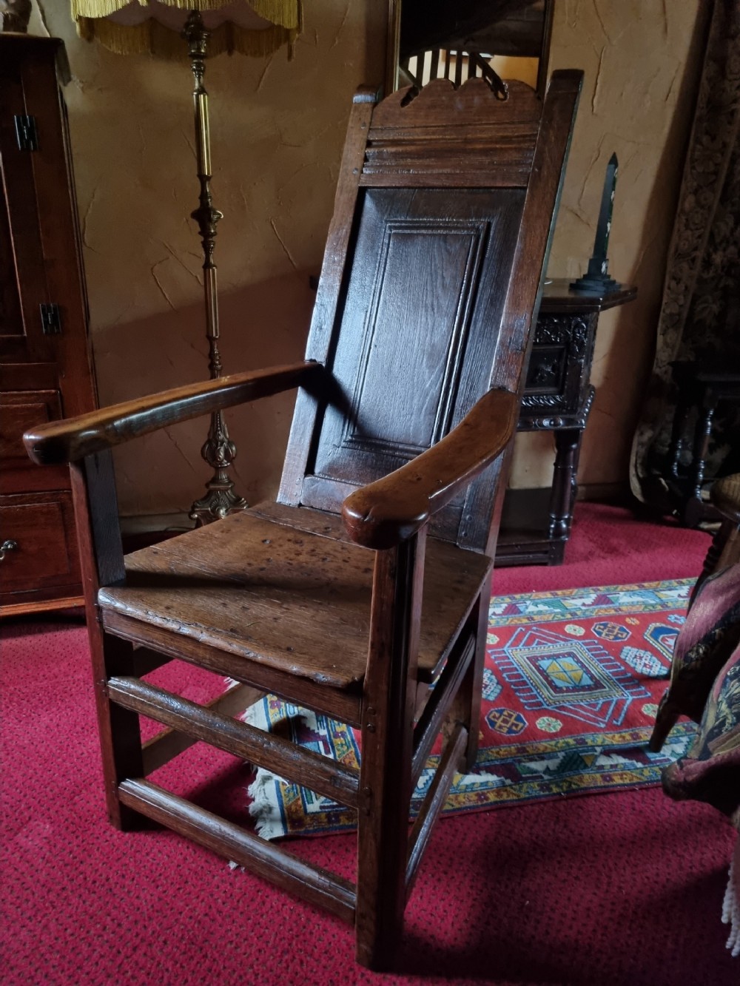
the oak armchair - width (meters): 0.72
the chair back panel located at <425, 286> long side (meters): 0.75
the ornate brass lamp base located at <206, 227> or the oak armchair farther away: ornate brass lamp base
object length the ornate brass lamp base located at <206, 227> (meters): 1.17
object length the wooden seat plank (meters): 0.51
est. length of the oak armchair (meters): 1.23
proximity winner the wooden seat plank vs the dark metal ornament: wooden seat plank
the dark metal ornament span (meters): 0.35
